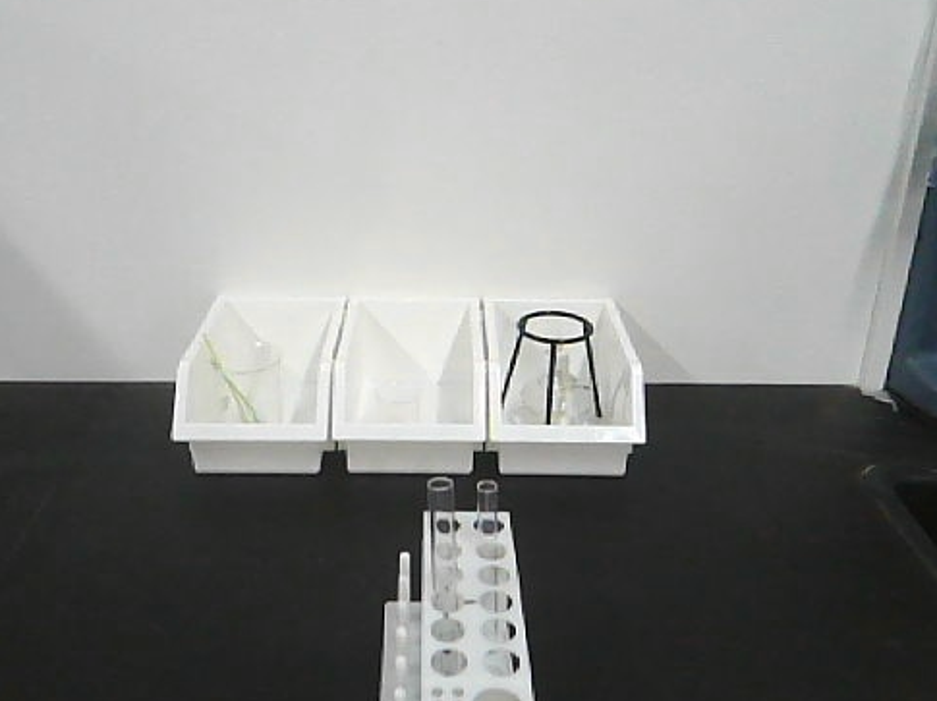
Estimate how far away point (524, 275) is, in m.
1.10
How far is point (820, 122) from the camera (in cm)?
103.0
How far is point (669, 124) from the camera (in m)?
1.03
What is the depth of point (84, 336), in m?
1.14
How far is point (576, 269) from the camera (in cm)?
109.3
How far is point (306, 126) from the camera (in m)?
1.04
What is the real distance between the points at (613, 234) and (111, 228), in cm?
57.1
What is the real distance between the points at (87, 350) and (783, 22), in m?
0.86
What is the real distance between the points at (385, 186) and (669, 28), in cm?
34.3
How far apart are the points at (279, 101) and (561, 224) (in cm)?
33.7
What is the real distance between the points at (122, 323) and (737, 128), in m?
0.73
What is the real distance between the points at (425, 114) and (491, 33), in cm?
10.7
